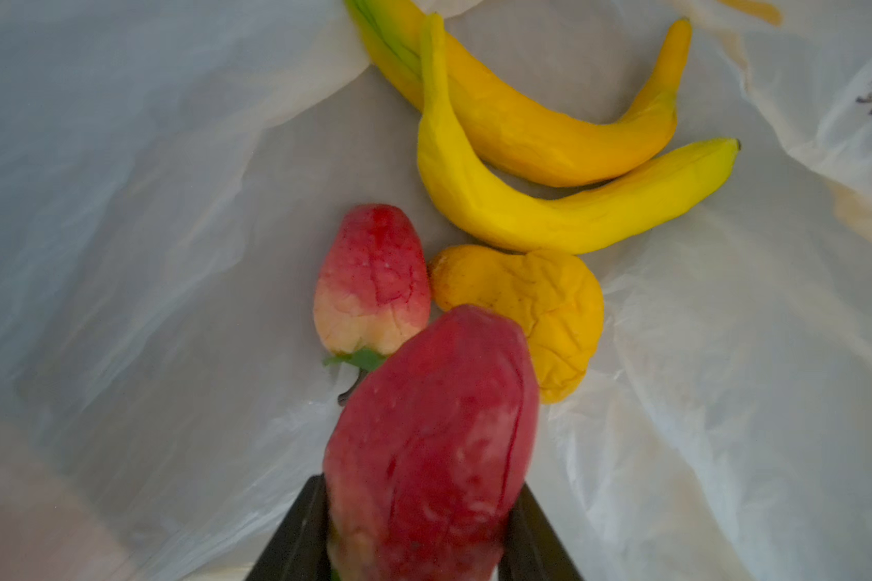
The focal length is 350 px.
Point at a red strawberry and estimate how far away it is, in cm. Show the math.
Position in the image: (433, 435)
Endpoints: (331, 436), (518, 492)
Span in pixels = sqrt((518 - 331)^2 + (492 - 436)^2) = 195 px
Physical span: about 4.4 cm
Depth = focal length * physical span / span in pixels = 350 * 4.4 / 195 = 7.9 cm
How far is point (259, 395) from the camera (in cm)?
17.6
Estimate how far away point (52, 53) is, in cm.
15.2
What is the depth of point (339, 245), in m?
0.15
